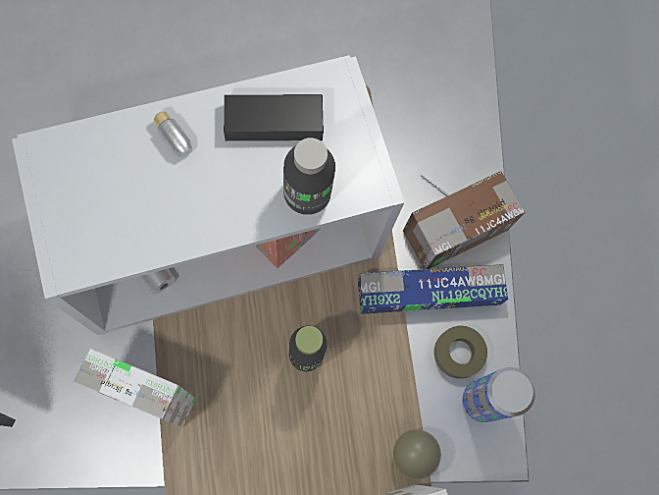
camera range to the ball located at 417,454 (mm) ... 905
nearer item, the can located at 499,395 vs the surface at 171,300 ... can located at 499,395
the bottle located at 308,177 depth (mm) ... 718
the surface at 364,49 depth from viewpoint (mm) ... 1105
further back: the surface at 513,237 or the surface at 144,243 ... surface at 513,237
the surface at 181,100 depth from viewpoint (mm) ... 824
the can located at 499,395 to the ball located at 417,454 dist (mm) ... 125
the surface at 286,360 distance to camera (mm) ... 981
